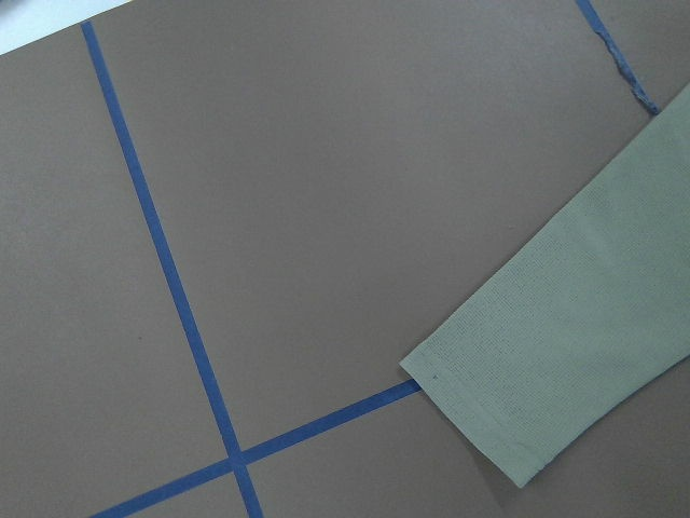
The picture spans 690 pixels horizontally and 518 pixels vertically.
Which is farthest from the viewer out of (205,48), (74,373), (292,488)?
(205,48)

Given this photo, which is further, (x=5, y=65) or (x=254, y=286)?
(x=5, y=65)

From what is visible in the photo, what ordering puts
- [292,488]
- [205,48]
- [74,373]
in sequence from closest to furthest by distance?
[292,488] < [74,373] < [205,48]

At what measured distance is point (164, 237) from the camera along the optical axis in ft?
1.319

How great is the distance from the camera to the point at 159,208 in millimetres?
407

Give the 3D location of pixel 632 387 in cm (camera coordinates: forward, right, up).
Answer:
(36.1, 20.7, -9.1)

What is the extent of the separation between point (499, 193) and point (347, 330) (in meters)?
0.160

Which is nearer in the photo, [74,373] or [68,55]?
[74,373]

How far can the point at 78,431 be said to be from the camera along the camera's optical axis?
377 mm

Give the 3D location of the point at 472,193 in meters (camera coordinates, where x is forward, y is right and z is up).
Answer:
(0.396, 0.100, 0.054)

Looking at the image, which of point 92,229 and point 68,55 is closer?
point 92,229

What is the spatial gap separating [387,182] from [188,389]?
221 millimetres

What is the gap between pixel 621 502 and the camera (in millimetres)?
348

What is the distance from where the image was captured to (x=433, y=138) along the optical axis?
1.332ft

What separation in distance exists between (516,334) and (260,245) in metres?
0.207

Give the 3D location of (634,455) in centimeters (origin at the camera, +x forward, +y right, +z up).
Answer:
(35.3, 20.4, -13.7)

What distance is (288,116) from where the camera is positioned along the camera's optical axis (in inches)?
16.40

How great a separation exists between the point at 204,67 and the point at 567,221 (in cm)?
32.5

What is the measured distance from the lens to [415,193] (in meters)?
0.398

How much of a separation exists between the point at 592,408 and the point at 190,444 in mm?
293

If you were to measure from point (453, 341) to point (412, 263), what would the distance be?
6.6cm

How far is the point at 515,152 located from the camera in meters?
0.400

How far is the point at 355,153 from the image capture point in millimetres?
407
